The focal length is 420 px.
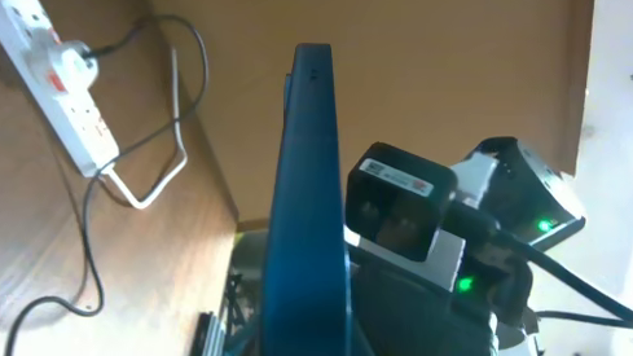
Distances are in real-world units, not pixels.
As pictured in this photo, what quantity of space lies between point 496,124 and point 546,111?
0.341 feet

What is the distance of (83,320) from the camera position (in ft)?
1.486

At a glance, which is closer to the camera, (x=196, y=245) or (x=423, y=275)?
(x=423, y=275)

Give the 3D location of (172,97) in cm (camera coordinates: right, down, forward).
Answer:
(-27.2, -15.2, 79.5)

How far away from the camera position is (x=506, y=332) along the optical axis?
0.959 ft

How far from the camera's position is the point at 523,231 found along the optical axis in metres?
0.236

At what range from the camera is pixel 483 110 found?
886 millimetres

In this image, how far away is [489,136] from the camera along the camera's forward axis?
0.919 metres

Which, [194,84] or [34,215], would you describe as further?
[194,84]

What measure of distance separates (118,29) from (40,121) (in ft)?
0.871

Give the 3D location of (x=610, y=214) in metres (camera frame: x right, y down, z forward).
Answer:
(2.229, 0.274, 3.151)

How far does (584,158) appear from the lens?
292.4 cm

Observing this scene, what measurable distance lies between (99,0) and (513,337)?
667 millimetres

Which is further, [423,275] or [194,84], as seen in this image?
[194,84]

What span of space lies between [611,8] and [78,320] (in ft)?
9.729

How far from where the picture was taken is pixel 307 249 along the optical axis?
0.246ft

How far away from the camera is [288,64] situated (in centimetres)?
84.3

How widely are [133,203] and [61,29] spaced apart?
0.781 feet

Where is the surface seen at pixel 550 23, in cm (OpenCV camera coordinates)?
(44.2, -29.1, 78.3)

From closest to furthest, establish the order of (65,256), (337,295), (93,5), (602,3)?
(337,295)
(65,256)
(93,5)
(602,3)

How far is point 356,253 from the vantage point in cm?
22.2

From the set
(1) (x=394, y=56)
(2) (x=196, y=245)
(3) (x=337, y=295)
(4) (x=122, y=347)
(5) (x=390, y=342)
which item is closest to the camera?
(3) (x=337, y=295)

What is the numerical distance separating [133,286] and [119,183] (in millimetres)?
138
